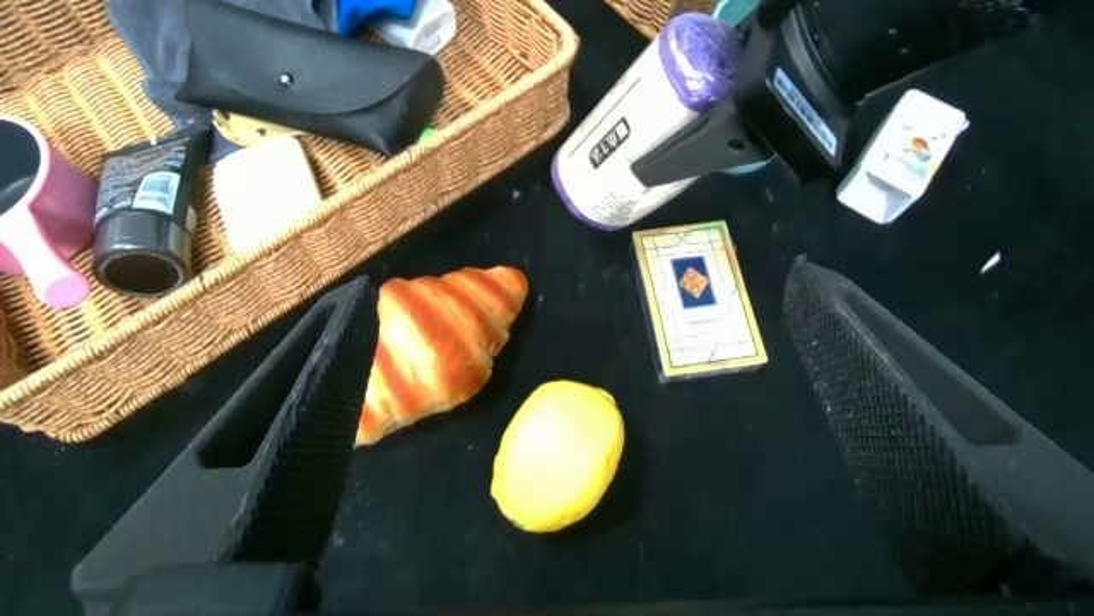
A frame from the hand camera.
Operator: Quick check: width of the lemon seen at x=556, y=454 (centimeters)? Just the number.
Robot: 5.9
Operator: Find the distance between the roll seen at x=658, y=112 and the camera. In centimeters, please. Just the number.
Robot: 25.4
